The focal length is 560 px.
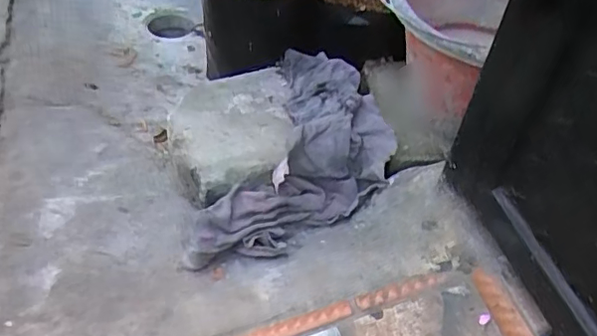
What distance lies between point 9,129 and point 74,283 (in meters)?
0.28

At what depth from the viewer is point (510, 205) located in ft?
1.50

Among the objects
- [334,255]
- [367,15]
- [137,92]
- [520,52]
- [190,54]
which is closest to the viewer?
[520,52]

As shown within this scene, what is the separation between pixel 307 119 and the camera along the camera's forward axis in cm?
65.4

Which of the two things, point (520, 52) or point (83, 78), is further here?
point (83, 78)

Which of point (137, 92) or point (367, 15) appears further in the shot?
point (137, 92)

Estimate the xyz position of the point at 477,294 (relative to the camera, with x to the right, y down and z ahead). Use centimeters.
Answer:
(15.6, 11.1, 48.7)

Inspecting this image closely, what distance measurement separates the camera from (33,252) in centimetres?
60.5

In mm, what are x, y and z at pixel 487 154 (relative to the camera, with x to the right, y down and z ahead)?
(161, -11, 477)

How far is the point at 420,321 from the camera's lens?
48.1 cm

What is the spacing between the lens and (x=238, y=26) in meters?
0.77

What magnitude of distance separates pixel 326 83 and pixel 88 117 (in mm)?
344

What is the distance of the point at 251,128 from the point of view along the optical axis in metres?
0.68

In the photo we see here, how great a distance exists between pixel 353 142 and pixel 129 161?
0.30 meters

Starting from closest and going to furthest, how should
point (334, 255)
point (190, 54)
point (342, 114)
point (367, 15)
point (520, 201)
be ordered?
point (520, 201) < point (334, 255) < point (342, 114) < point (367, 15) < point (190, 54)

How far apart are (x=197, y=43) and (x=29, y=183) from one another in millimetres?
437

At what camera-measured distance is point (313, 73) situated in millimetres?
743

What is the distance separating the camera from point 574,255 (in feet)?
1.32

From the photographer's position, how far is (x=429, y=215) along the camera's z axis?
0.55 meters

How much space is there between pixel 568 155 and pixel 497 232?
4.15 inches

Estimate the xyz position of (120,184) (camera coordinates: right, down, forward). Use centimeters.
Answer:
(-22.2, 2.1, 69.7)

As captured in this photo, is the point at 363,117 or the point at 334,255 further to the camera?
the point at 363,117

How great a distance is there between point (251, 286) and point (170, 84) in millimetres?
431
